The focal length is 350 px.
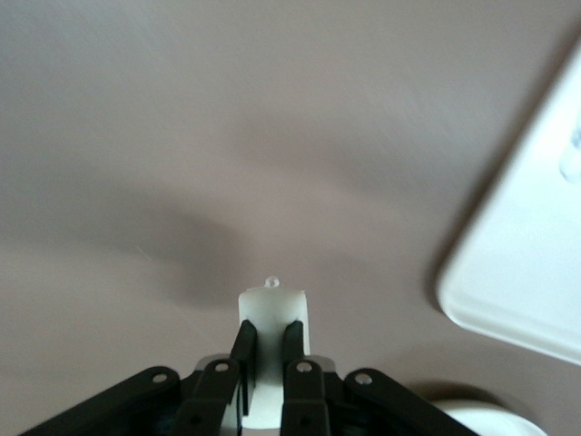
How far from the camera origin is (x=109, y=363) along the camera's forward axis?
0.832 ft

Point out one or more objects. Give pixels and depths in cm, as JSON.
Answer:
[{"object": "tray", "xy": [517, 272], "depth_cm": 25.1}, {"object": "bun", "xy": [270, 307], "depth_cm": 15.0}]

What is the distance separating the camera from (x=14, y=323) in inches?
9.29

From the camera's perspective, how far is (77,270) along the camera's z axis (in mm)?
227

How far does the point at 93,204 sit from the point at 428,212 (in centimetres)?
21.3

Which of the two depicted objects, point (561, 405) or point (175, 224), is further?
point (561, 405)

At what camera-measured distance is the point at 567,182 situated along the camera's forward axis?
231mm

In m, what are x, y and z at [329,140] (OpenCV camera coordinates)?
(0.022, -0.049, 0.213)

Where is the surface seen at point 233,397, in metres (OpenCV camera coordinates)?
(-0.018, 0.053, 0.105)

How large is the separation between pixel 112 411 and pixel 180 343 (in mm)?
163

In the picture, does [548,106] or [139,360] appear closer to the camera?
[548,106]

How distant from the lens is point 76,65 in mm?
187

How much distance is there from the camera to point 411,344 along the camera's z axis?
271mm

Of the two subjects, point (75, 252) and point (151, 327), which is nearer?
point (75, 252)

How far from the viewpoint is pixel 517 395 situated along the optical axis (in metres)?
0.30

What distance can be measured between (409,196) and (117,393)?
19.2 cm

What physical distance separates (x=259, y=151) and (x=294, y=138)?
0.02 meters

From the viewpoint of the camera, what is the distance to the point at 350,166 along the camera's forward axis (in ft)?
0.72
